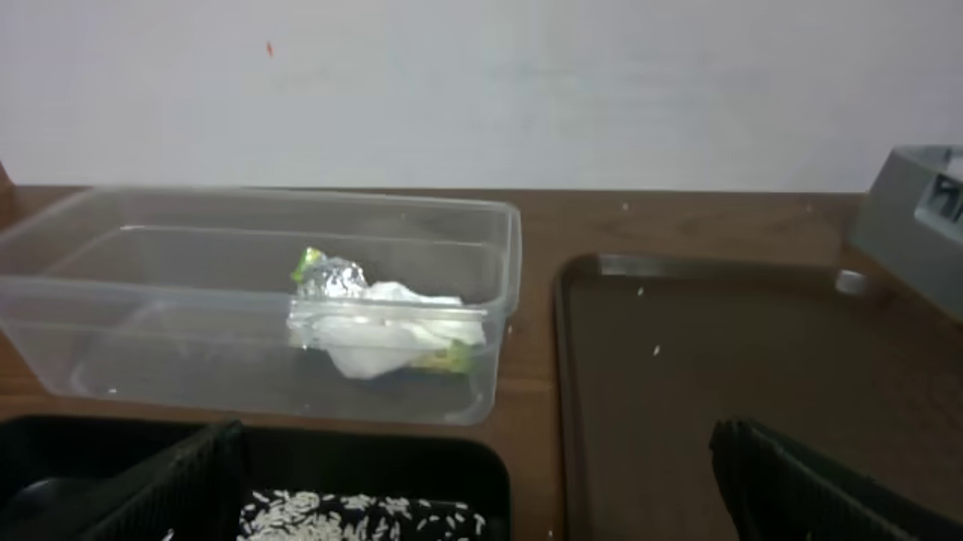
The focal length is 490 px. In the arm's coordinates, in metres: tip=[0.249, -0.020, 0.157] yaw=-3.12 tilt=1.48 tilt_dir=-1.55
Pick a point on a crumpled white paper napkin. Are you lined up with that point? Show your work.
Crumpled white paper napkin: at (394, 334)
Spot straight below the gripper: below the picture
Gap right in the picture ≈ -0.044 m
Gap up in the picture ≈ 0.143 m
Picture right, in the arm's axes = (cos(yaw), sin(yaw)) = (cos(-3.12), sin(-3.12)) = (-1.000, -0.022)
Picture up, in the arm's axes = (-sin(yaw), cos(yaw)) = (0.022, -1.000)
Move = gap right × picture right + gap up × picture up = -0.044 × (-1.000, -0.022) + 0.143 × (0.022, -1.000) = (0.047, -0.142) m
Goal = tip + move = (0.249, -0.020) + (0.047, -0.142) = (0.296, -0.162) m
Length of the move = √(0.047² + (-0.142)²) = 0.150 m
Lined up (within 0.02 m)? 0.150 ≥ 0.02, so no
